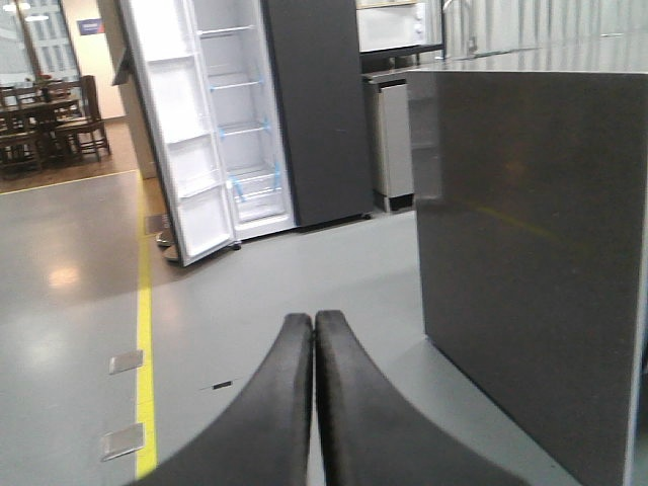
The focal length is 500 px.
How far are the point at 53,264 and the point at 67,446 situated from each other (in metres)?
1.73

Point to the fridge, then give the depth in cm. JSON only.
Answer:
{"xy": [240, 120], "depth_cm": 311.2}

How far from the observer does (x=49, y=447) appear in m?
1.49

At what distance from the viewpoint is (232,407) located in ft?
0.25

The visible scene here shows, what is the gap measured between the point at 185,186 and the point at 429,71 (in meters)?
1.49

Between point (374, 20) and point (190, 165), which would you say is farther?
point (374, 20)

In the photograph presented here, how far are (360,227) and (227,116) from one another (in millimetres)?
1069

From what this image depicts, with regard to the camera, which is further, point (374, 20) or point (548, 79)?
point (374, 20)

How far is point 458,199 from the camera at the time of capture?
133.7 centimetres

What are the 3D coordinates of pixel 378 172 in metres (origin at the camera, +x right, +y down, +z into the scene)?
(0.405, -0.304, 3.068)

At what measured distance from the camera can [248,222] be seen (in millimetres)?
2891

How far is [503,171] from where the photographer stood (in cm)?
113.1

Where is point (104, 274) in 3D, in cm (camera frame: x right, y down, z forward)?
(-111.4, 28.3, 271.4)

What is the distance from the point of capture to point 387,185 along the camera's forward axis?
299.9 centimetres

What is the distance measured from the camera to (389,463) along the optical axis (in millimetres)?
61

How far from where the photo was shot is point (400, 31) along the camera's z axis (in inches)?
127.00

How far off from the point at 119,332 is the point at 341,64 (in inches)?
67.67

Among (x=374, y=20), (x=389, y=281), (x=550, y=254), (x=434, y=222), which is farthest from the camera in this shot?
(x=374, y=20)
